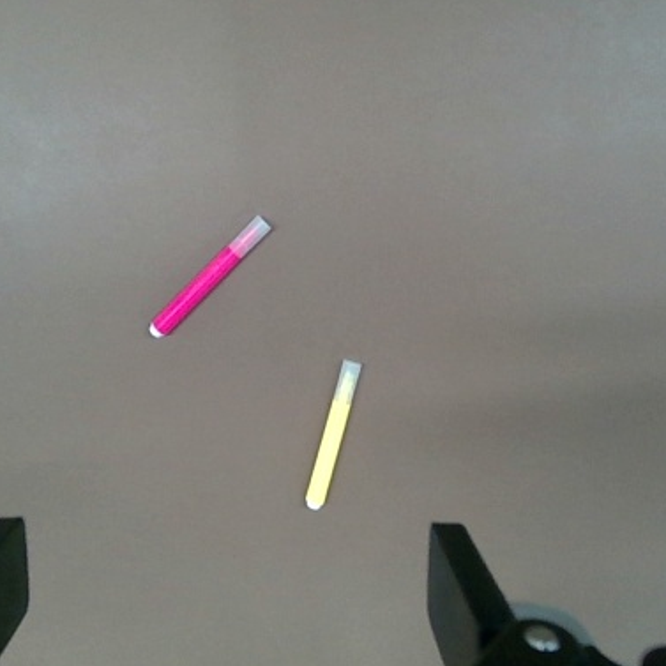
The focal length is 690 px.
If the magenta pen at column 234, row 251 and the yellow pen at column 348, row 378 were swept leftward together in the camera's view, which of the yellow pen at column 348, row 378 or the magenta pen at column 234, row 251 would be at the back, liable to be bumped from behind?
Answer:
The yellow pen
Would moving the gripper leftward in the image take it from the yellow pen at column 348, row 378 toward the magenta pen at column 234, row 251?
Answer:
Yes
